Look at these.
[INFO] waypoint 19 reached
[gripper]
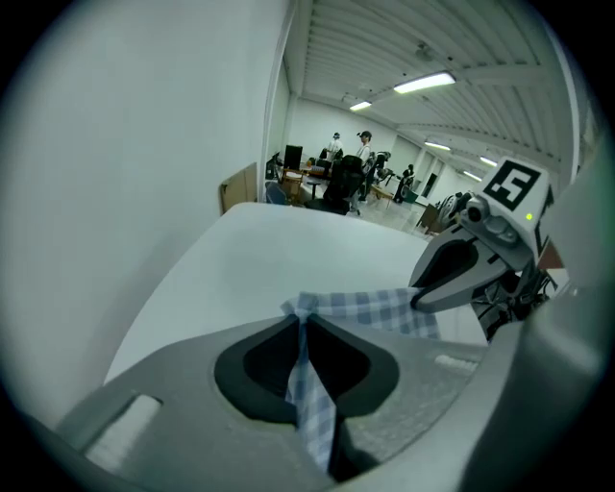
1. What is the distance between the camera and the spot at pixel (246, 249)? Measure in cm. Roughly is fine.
24 centimeters.
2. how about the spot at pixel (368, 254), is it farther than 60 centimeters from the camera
Nope
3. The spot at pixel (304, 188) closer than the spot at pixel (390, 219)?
Yep
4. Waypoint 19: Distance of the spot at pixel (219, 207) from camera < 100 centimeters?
Yep
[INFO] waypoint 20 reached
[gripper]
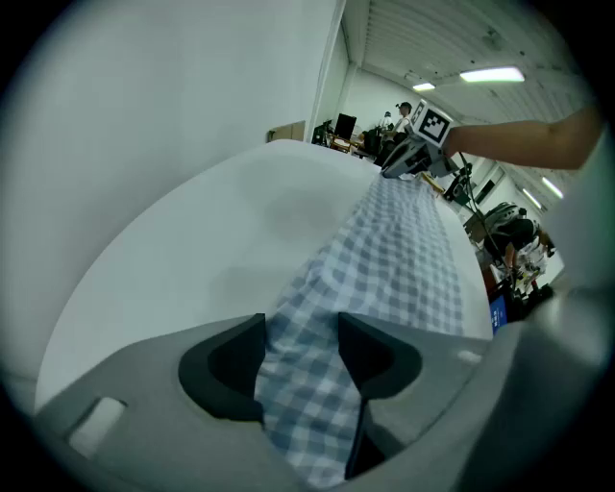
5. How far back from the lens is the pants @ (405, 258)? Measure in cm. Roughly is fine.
Roughly 15 centimeters.
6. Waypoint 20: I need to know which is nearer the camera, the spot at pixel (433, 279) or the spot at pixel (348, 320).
The spot at pixel (348, 320) is in front.
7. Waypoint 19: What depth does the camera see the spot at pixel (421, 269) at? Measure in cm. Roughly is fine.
Its depth is about 14 centimeters.
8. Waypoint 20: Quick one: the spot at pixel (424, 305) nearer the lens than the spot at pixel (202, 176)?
Yep
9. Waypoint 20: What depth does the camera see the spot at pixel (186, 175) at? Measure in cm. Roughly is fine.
About 30 centimeters from the camera.
